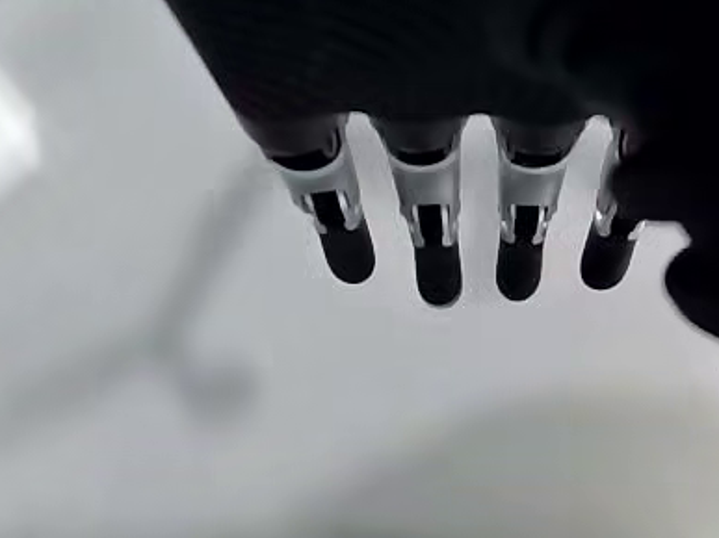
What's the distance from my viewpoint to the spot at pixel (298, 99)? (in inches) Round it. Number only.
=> 3
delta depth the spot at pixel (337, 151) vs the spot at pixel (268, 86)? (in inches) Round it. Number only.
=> 2
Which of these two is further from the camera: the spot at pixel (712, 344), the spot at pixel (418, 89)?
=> spot at pixel (712, 344)
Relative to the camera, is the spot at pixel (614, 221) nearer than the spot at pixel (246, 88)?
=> no
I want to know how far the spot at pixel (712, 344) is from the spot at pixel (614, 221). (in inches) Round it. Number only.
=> 7
